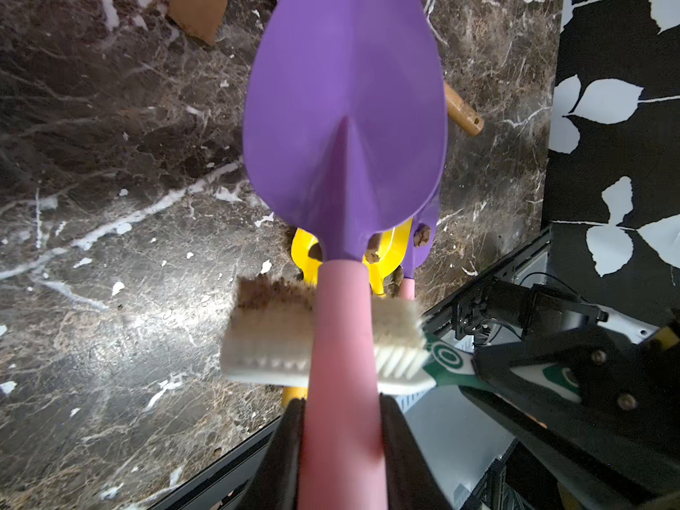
The purple trowel at (345, 110) sits 9.8 centimeters from the camera.
Comparing the point at (556, 135) with the point at (654, 475), the nearer to the camera is the point at (654, 475).
Seen from the camera, the point at (494, 233) lies further off than the point at (165, 198) by about 31.4 centimeters.
The depth of the point at (634, 451) is 11.7 centimeters.
The depth of the point at (654, 292) is 59.1 centimeters.
In camera coordinates, the point at (590, 309) has a depth of 38.5 centimeters.
The straight-line distance between the purple trowel at (345, 110) and the point at (165, 198) is 14.8 centimeters.
